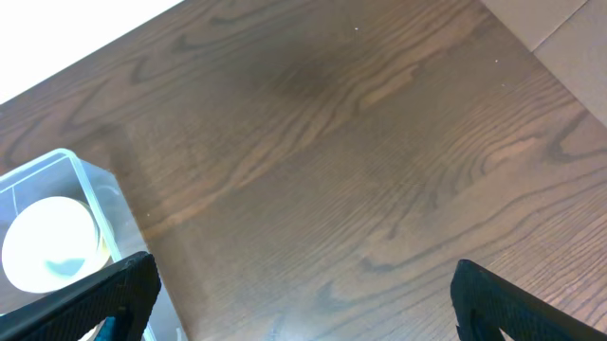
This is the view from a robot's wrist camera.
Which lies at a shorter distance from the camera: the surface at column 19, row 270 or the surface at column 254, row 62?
the surface at column 19, row 270
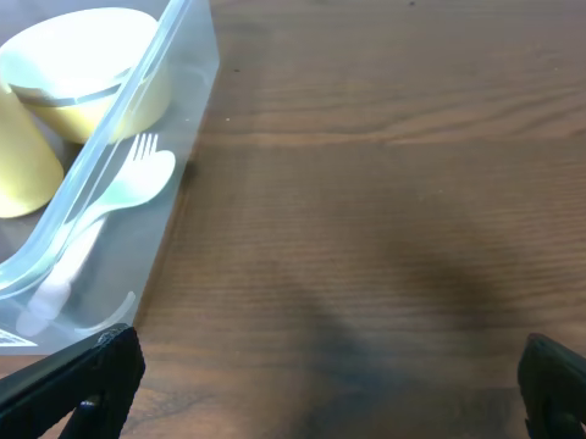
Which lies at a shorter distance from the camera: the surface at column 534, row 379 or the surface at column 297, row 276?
the surface at column 534, row 379
